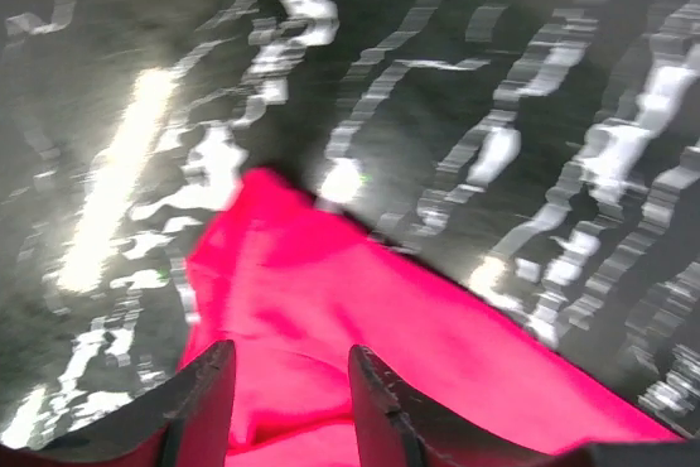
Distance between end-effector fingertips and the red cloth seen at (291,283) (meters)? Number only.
0.086
